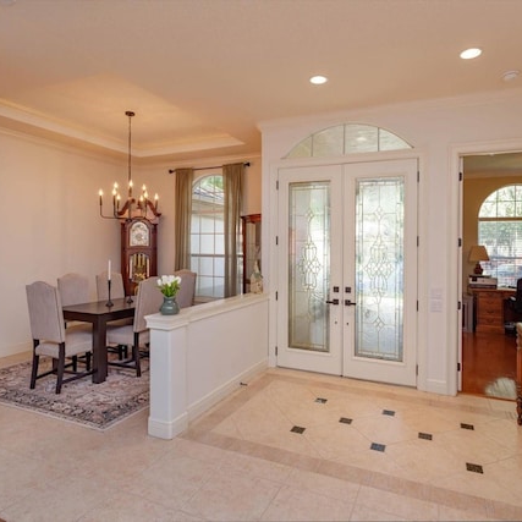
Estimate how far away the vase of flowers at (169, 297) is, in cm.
319.3
